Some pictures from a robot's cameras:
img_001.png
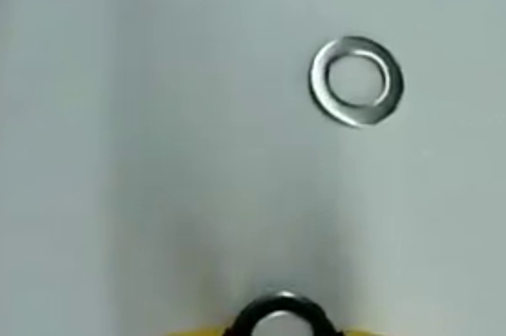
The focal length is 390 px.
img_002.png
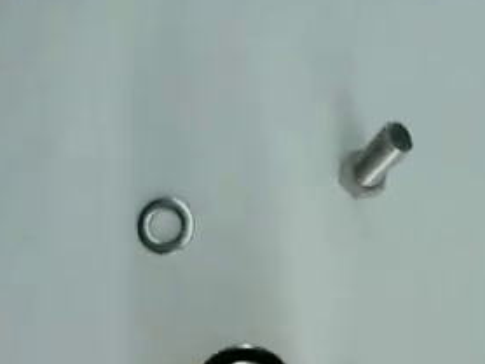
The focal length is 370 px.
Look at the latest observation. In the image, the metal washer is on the left.
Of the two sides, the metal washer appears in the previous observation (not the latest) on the right.
